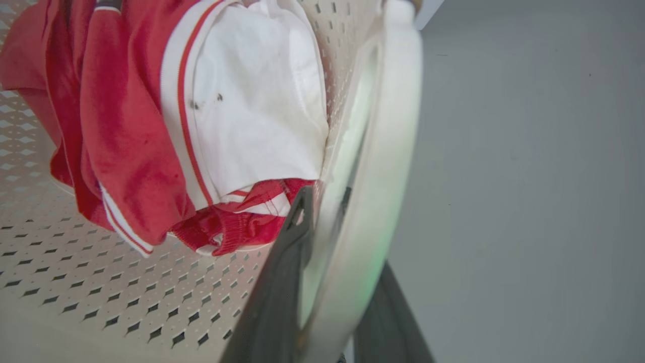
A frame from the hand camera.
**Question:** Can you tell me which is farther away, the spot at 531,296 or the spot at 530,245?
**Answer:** It would be the spot at 530,245.

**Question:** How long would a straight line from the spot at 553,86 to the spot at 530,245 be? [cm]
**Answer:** ~27.6 centimetres

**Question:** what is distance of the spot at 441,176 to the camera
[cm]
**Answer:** Maybe 40.4 centimetres.

